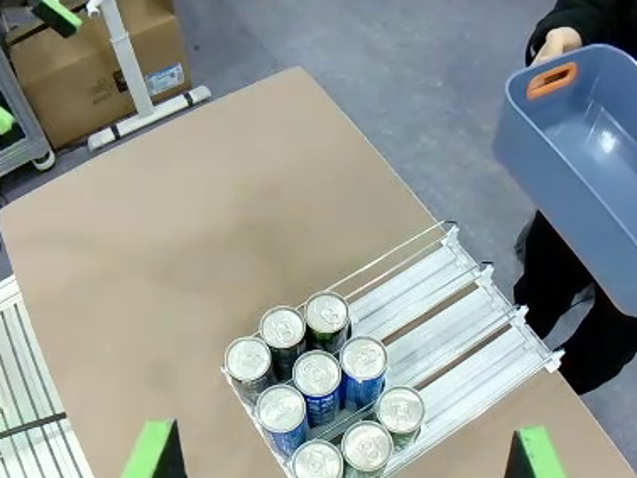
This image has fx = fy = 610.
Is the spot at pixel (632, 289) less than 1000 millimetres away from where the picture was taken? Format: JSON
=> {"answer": true}
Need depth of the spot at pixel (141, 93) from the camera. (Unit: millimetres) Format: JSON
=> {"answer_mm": 2067}
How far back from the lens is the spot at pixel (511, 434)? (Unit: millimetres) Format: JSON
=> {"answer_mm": 718}
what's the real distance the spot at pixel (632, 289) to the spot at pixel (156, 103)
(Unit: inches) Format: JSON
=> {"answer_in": 78.9}
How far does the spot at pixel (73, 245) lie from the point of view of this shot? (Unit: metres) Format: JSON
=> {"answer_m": 0.886}
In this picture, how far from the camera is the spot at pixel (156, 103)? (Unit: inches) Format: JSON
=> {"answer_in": 87.4}
